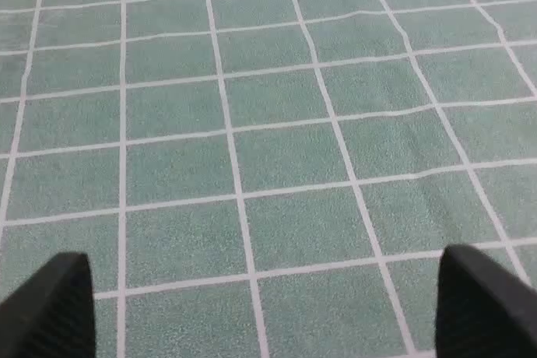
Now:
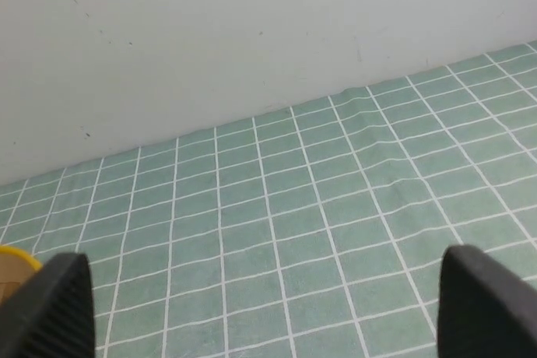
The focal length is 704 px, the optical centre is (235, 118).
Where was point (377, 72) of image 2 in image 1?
out of view
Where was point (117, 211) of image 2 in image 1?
out of view
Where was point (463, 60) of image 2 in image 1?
out of view
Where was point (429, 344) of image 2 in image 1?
[290, 23]
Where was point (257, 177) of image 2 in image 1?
out of view
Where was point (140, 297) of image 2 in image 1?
out of view
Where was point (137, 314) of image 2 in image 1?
out of view
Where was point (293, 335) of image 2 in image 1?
out of view
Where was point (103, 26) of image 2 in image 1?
out of view
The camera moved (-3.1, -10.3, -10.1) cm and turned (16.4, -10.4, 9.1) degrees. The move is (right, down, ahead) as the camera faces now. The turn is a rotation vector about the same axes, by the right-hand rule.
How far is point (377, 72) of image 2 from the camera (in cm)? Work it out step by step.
Same point in image 1: out of view, so can't triangulate
Estimated depth ~ 84.5 cm
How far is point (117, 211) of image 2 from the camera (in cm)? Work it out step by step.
Same point in image 1: out of view, so can't triangulate
Estimated depth ~ 75.5 cm
